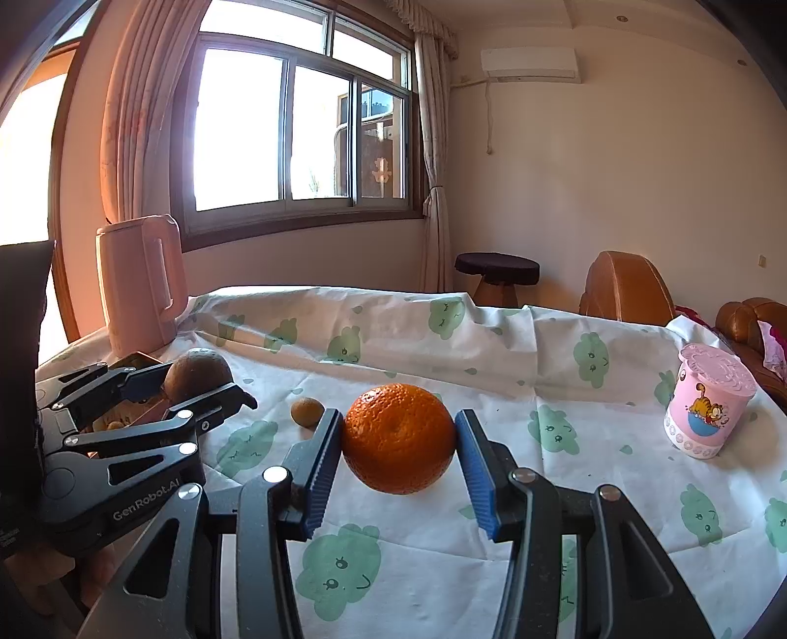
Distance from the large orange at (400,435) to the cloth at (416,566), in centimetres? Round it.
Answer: 10 cm
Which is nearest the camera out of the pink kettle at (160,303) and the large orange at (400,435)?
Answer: The large orange
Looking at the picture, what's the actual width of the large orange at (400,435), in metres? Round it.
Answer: 0.04 m
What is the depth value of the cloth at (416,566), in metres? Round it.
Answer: 0.13 m
